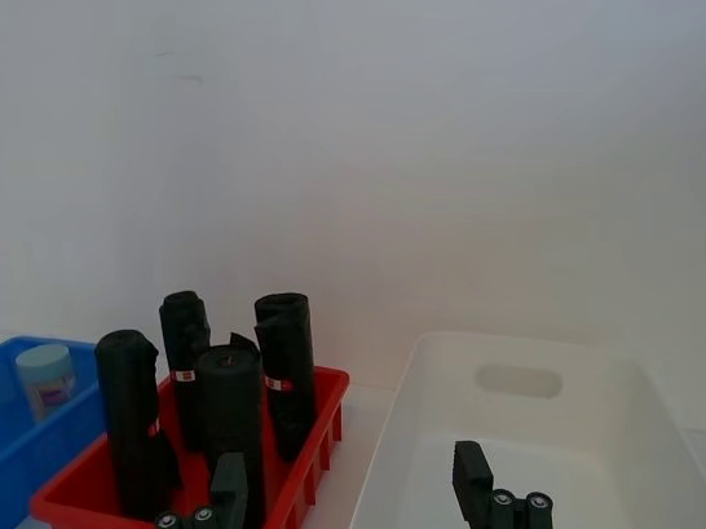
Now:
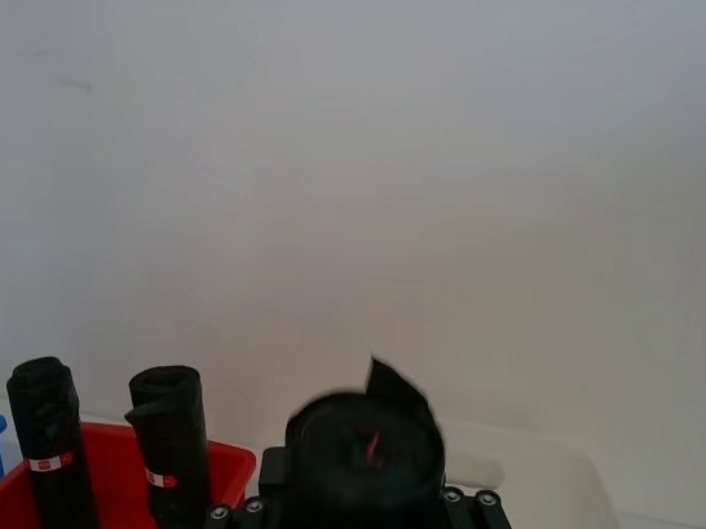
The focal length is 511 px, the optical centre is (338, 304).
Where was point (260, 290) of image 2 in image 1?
[345, 242]
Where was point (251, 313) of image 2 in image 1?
[337, 263]
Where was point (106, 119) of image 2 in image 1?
[215, 105]
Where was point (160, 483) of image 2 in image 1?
[278, 387]
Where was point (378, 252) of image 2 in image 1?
[446, 203]
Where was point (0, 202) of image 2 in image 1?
[127, 180]
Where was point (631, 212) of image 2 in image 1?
[669, 153]
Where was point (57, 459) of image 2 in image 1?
[193, 373]
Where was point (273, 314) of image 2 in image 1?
[356, 263]
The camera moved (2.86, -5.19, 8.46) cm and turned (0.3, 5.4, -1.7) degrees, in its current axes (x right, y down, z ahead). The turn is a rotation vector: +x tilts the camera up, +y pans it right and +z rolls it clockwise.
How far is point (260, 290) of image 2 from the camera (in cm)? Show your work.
Same point in image 1: (345, 242)
Lens distortion: small
With the camera's turn undone = (345, 242) rotated by (-0.3, -5.4, 1.7) degrees = (299, 244)
Disparity in y = 244 − 290 = -46 px
Pixels from centre = 244 − 304 = -60 px
Depth = (focal length × move down − pixels from centre × move ahead) ÷ disparity = (511 × (-5.19) − (-60) × 8.46) ÷ (-46) = (-2652.09 − (-507.6)) ÷ (-46) = -2144.49 ÷ (-46) = 46.6 cm
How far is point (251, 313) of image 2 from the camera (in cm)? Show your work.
Same point in image 1: (337, 263)
Lens distortion: small
With the camera's turn undone = (337, 263) rotated by (-0.3, -5.4, 1.7) degrees = (290, 265)
Disparity in y = 265 − 313 = -48 px
Pixels from centre = 265 − 304 = -39 px
Depth = (focal length × move down − pixels from centre × move ahead) ÷ disparity = (511 × (-5.19) − (-39) × 8.46) ÷ (-48) = (-2652.09 − (-329.94)) ÷ (-48) = -2322.15 ÷ (-48) = 48.4 cm
